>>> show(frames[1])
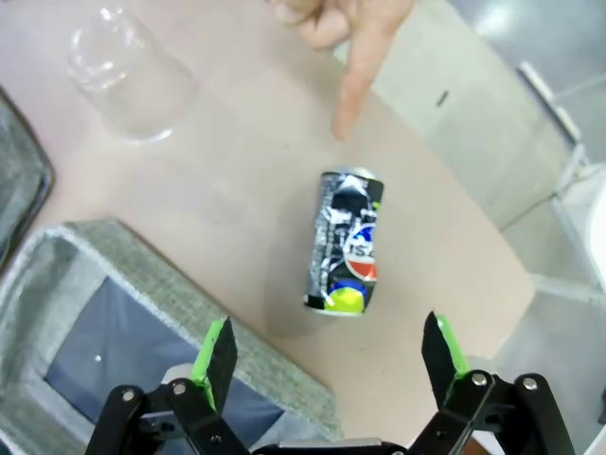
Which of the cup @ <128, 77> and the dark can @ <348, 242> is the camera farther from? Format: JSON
{"estimate": "dark can"}
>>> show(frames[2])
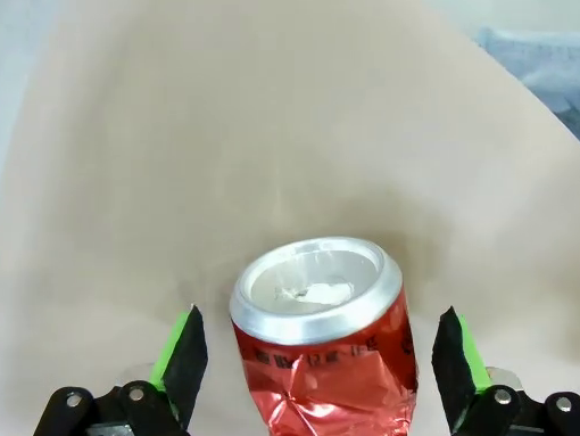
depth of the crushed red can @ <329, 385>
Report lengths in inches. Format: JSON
{"estimate_in": 4.5}
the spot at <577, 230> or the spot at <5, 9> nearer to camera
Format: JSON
{"estimate": "spot at <5, 9>"}
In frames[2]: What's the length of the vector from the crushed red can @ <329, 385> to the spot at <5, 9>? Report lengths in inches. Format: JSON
{"estimate_in": 6.5}
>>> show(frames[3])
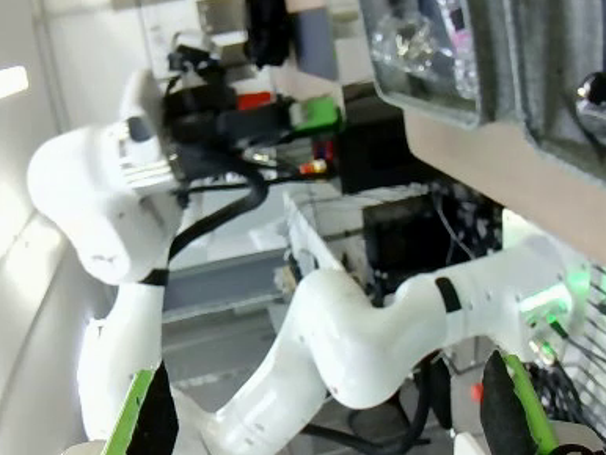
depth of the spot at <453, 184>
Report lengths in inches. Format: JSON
{"estimate_in": 108.6}
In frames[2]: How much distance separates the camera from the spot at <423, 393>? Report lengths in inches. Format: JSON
{"estimate_in": 7.0}
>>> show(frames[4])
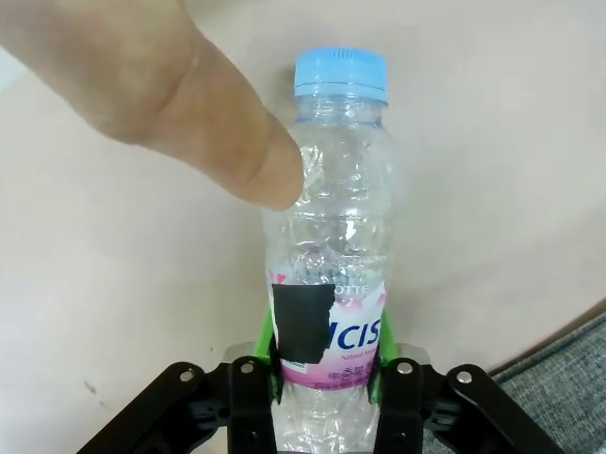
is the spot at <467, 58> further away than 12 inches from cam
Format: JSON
{"estimate": false}
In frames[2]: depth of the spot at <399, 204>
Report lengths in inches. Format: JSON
{"estimate_in": 5.5}
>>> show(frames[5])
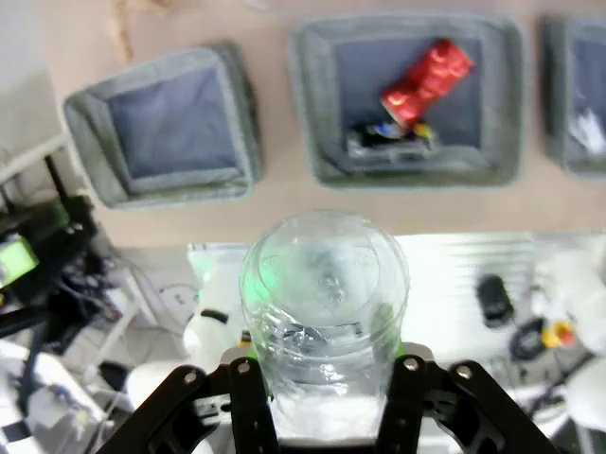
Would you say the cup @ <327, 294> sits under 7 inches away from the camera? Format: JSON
{"estimate": true}
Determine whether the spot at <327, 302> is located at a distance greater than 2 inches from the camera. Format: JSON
{"estimate": true}
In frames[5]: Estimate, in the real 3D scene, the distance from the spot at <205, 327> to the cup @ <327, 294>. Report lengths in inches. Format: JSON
{"estimate_in": 23.0}
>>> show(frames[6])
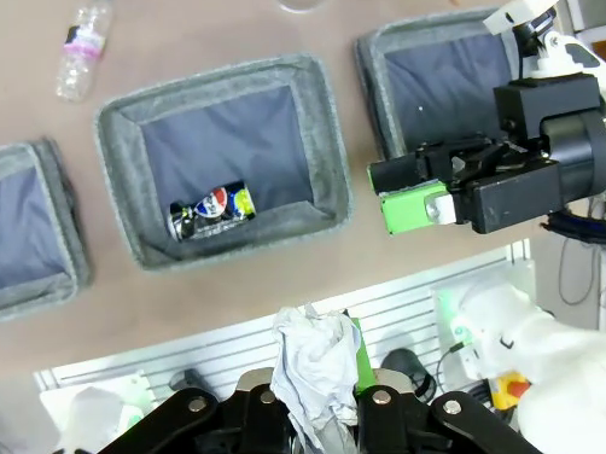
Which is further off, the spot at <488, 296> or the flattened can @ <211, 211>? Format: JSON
{"estimate": "spot at <488, 296>"}
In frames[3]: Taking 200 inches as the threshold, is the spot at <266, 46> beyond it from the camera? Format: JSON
{"estimate": false}
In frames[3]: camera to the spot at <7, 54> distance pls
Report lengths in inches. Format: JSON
{"estimate_in": 159.7}
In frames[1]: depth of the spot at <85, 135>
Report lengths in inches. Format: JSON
{"estimate_in": 10.5}
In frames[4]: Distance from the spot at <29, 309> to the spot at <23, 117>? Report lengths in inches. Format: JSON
{"estimate_in": 4.1}
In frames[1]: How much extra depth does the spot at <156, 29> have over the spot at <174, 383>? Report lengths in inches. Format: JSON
{"estimate_in": 6.6}
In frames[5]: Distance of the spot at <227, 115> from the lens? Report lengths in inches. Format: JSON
{"estimate_in": 19.2}
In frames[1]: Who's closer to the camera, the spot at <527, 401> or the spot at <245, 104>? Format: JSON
{"estimate": "spot at <527, 401>"}
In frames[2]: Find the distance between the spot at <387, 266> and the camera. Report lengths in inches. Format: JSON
{"estimate_in": 4.8}
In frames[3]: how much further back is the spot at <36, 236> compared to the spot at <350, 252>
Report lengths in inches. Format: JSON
{"estimate_in": 28.7}
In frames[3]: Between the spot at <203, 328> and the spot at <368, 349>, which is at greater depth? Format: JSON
{"estimate": "spot at <203, 328>"}
